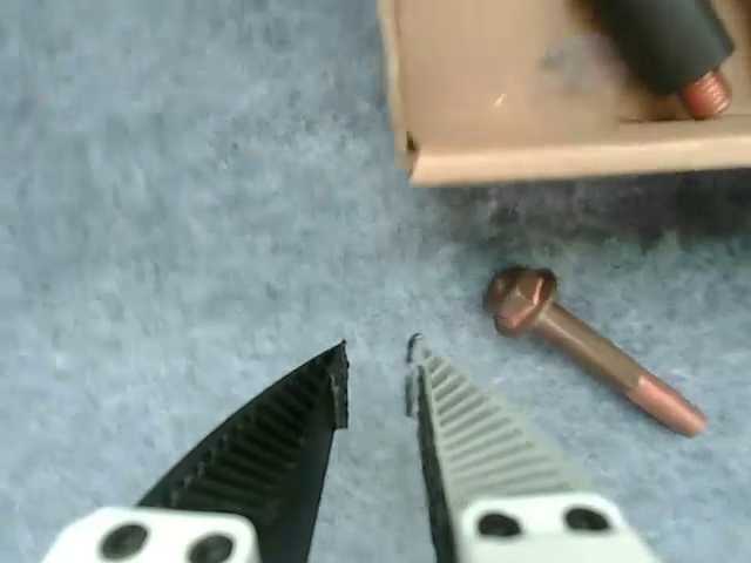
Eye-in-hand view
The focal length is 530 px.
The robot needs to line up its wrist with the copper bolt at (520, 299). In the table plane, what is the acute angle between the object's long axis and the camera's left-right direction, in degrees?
42
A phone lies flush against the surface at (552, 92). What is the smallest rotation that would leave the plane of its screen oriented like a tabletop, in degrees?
0
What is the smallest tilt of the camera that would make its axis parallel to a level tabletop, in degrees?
72
